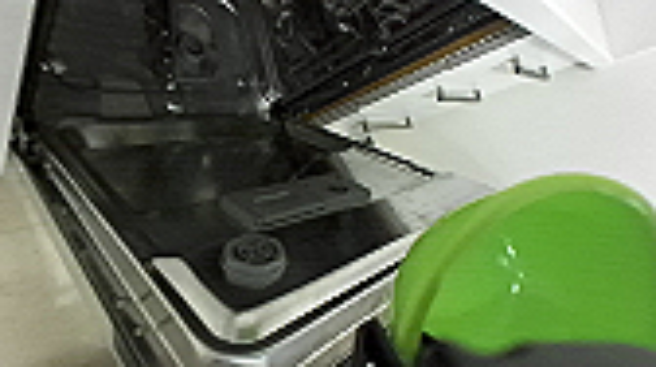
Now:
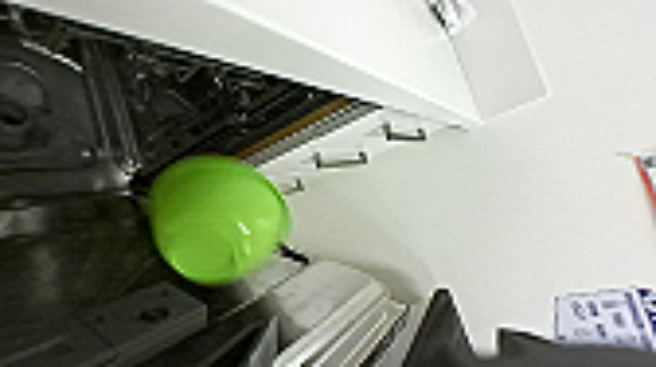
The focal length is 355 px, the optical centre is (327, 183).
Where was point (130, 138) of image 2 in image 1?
[273, 71]
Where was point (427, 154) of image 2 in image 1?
[547, 93]
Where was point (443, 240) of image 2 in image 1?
hidden
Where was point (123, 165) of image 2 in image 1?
[266, 94]
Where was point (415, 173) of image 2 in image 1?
[529, 114]
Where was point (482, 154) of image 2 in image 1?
[609, 95]
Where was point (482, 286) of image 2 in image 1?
hidden
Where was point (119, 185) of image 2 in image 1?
[259, 111]
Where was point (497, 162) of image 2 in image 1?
[626, 104]
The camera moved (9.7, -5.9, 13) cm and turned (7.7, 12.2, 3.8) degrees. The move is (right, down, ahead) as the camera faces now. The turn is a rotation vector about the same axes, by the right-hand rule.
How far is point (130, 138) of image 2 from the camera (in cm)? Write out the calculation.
Match in image 1: (273, 71)
Lens distortion: small
With the camera's turn undone = (273, 71) rotated by (-7.7, -12.2, -3.8) degrees = (189, 123)
Disparity in x = 189 - 130 = 59 px
Pixels from centre = 189 - 327 = -138 px
Depth = (focal length · move right - pixels from centre · move ahead) / disparity = (355 · 9.7 - (-138) · 13) / 59 = (3443.5 - (-1794)) / 59 = 5237.5 / 59 = 88.8 cm
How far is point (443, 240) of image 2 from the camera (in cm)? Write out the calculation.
Match in image 1: hidden, so can't triangulate
Depth ≈ 109.9 cm
